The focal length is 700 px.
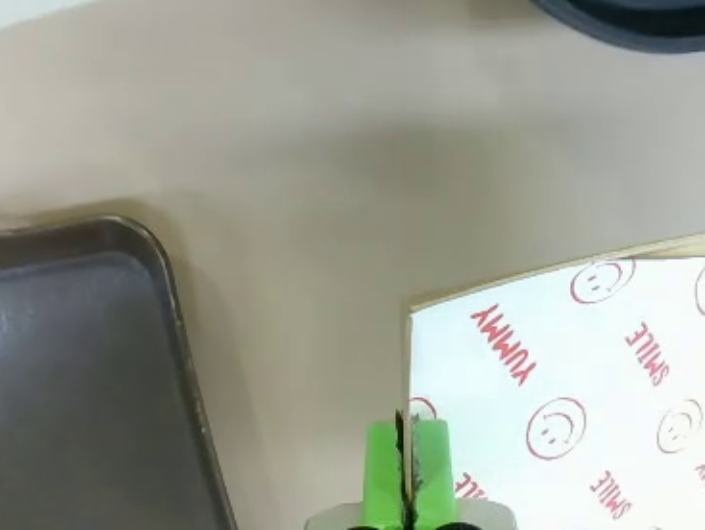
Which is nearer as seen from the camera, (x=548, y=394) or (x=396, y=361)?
(x=548, y=394)

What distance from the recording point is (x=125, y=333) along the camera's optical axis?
1.121ft

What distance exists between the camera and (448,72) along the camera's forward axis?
317 millimetres

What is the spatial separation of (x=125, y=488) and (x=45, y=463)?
1.97 inches

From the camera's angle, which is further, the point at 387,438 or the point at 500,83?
the point at 500,83

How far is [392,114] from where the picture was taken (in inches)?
12.65

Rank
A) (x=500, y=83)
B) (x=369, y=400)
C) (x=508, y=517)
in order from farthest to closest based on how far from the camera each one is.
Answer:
1. (x=369, y=400)
2. (x=500, y=83)
3. (x=508, y=517)

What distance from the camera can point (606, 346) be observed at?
0.502ft

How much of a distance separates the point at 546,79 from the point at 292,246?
0.146 meters

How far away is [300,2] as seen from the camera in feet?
1.021

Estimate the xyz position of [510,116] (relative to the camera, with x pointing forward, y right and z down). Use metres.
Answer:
(0.320, 0.074, -0.071)

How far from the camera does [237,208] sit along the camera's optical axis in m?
0.332

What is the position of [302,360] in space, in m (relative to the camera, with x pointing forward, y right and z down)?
(0.347, -0.025, 0.048)

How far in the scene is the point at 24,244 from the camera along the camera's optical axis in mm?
328

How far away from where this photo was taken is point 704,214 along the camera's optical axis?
1.076ft

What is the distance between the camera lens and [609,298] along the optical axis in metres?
0.149

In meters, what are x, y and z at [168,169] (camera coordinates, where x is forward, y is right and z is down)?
(0.328, -0.090, -0.046)

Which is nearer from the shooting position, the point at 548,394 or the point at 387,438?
the point at 387,438

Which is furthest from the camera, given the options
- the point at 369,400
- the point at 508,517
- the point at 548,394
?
the point at 369,400

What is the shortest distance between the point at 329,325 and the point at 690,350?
0.206 m

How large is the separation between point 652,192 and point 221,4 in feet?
0.758

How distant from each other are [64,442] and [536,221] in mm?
278

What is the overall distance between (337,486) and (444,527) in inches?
10.61
